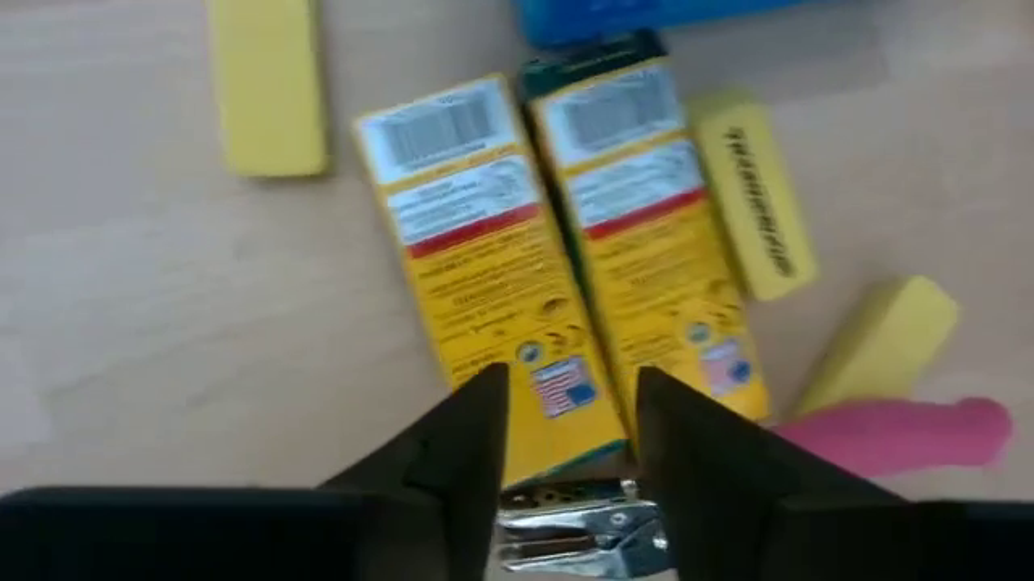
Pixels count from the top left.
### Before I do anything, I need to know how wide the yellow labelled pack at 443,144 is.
Approximately 36 mm.

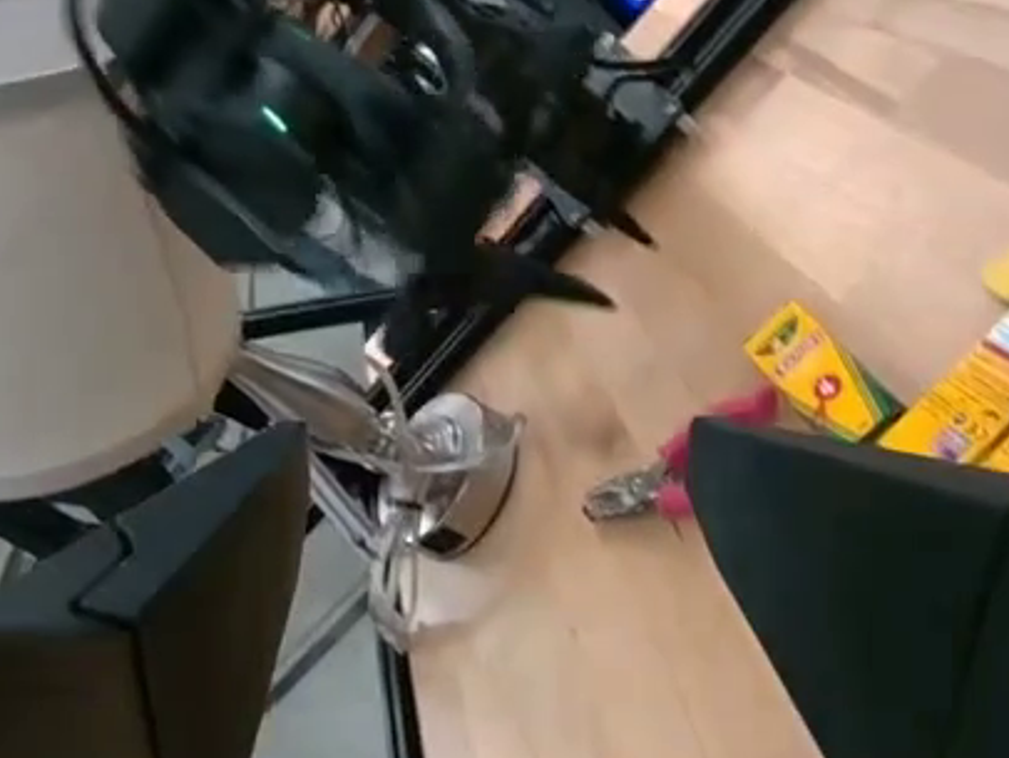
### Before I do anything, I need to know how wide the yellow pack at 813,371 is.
Approximately 36 mm.

